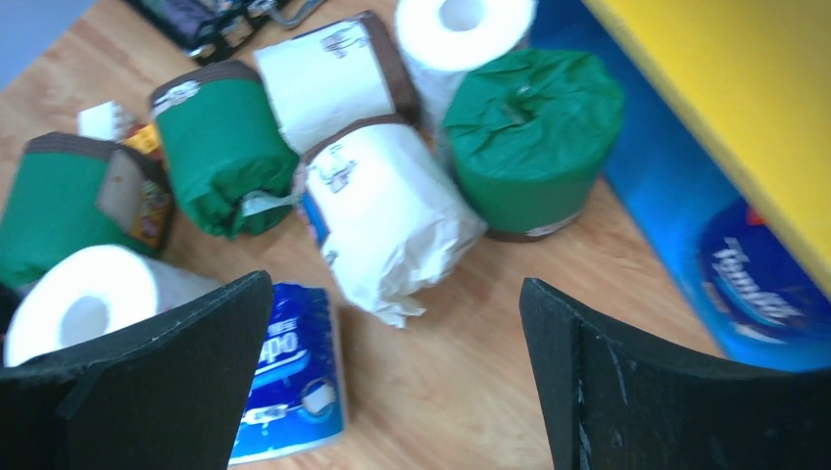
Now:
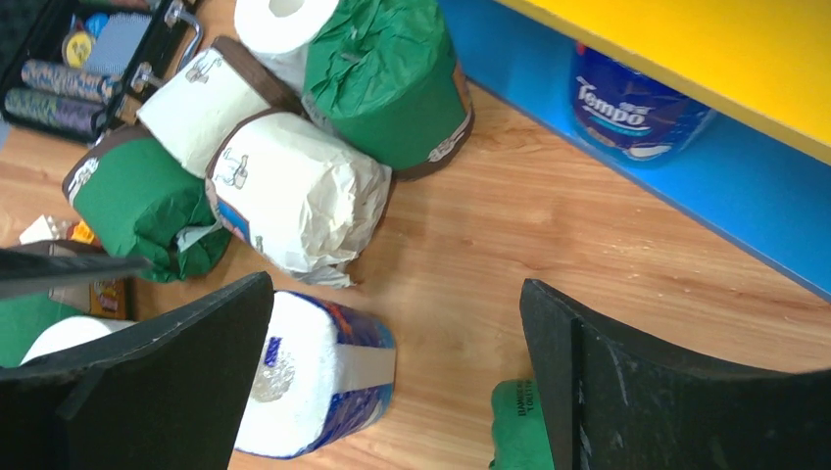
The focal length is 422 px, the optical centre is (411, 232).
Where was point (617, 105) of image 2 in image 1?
[764, 291]
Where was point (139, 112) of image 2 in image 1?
[259, 54]
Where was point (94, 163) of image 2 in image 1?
[193, 87]
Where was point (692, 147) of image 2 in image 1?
[797, 344]
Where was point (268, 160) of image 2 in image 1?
[379, 177]
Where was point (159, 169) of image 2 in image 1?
[255, 124]
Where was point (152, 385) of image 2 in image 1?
on the gripper
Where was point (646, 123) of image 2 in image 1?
[782, 320]
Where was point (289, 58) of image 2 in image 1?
[439, 76]
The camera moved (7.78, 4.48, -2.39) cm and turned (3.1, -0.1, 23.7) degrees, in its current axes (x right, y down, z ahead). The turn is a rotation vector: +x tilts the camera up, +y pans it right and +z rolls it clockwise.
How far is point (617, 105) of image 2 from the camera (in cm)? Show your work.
Same point in image 1: (764, 291)
Lens distortion: small
With the camera's turn undone = (764, 291) rotated by (-3.1, 0.1, -23.7) degrees = (764, 166)
Parallax in x = 764 − 617 = 147 px
Pixels from centre = 764 − 411 = 353 px
Depth = (focal length × move right − pixels from centre × move ahead) / parallax = (422 × 7.78 − 353 × (-2.39)) / 147 = (3283.16 − (-843.67)) / 147 = 4126.83 / 147 = 28.1 cm
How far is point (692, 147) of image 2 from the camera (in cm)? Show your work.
Same point in image 1: (797, 344)
Lens distortion: small
With the camera's turn undone = (797, 344) rotated by (-3.1, 0.1, -23.7) degrees = (818, 201)
Parallax in x = 818 − 692 = 126 px
Pixels from centre = 818 − 411 = 407 px
Depth = (focal length × move right − pixels from centre × move ahead) / parallax = (422 × 7.78 − 407 × (-2.39)) / 126 = (3283.16 − (-972.73)) / 126 = 4255.89 / 126 = 33.8 cm
